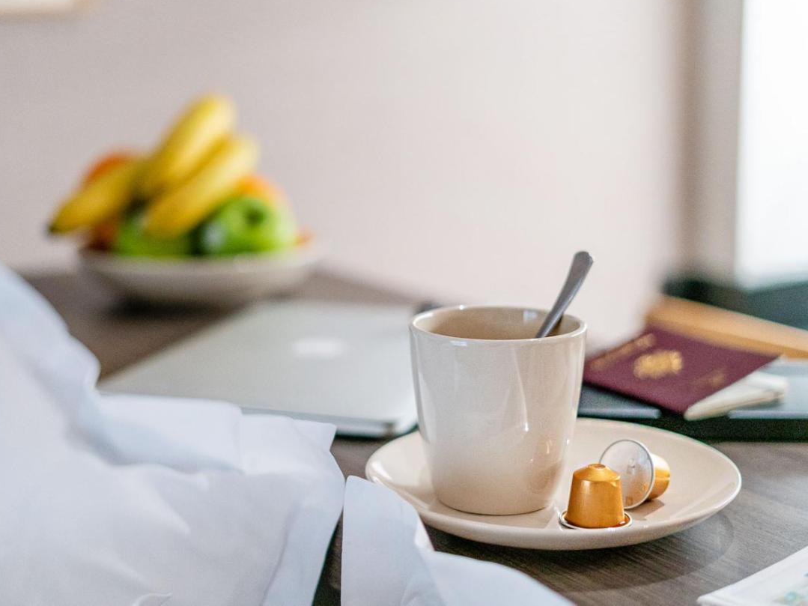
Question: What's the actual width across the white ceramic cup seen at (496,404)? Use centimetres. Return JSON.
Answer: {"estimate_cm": 8.6}

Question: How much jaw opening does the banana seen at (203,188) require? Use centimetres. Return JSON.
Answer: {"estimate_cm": 3.4}

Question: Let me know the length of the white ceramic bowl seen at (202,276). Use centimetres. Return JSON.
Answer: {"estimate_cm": 19.8}

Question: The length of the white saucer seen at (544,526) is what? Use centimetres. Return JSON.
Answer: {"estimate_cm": 20.3}

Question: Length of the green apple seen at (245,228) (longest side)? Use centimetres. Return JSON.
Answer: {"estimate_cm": 8.9}

